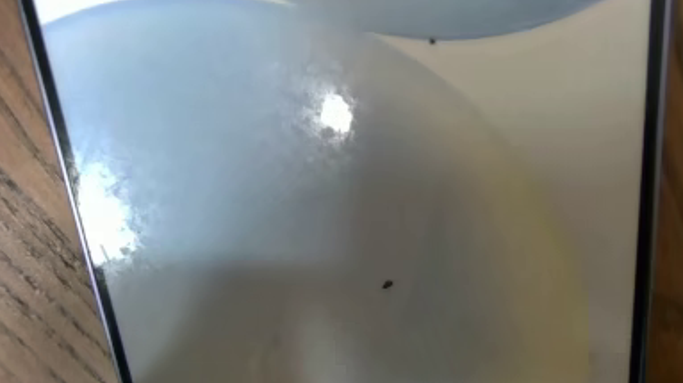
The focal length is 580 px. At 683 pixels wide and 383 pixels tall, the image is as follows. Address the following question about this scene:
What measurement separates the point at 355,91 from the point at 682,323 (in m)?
0.06

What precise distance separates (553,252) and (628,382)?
2.7cm

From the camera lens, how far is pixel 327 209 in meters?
0.08

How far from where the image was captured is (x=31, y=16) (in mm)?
85

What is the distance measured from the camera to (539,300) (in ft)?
0.27

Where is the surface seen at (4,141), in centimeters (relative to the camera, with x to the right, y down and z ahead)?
(-4.8, -0.7, 9.1)

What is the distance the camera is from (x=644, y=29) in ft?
0.24

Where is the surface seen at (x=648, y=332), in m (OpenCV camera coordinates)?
(0.049, 0.022, 0.085)

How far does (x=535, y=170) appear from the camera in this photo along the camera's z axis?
0.259 feet

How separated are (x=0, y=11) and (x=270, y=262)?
5.0 centimetres

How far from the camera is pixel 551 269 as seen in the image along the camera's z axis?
0.269ft

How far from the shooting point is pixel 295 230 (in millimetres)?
84

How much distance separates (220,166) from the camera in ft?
0.27

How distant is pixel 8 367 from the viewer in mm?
101

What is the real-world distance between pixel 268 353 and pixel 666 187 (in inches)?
2.54

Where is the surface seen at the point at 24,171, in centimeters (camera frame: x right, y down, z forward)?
(-4.6, -0.3, 9.2)
